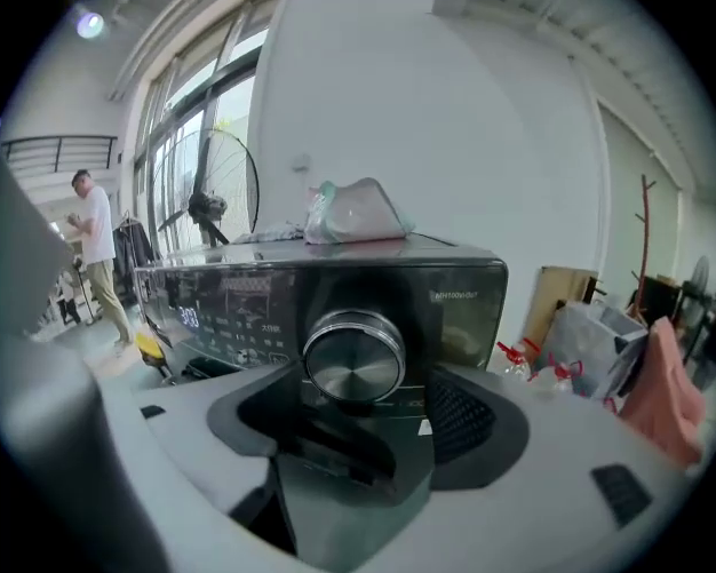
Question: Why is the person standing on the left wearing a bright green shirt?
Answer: The person on the left is wearing a white shirt, not a bright green one.

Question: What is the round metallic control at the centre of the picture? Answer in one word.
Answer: Knob

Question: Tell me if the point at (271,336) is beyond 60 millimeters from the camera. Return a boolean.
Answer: True

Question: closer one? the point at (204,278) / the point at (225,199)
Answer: The point at (204,278)

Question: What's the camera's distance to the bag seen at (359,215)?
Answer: About 223 millimeters

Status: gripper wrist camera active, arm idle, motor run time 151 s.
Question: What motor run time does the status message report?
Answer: 151 s

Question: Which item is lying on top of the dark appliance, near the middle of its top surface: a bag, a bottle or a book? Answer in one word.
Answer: Bag

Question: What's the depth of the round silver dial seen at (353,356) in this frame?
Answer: About 89 millimeters

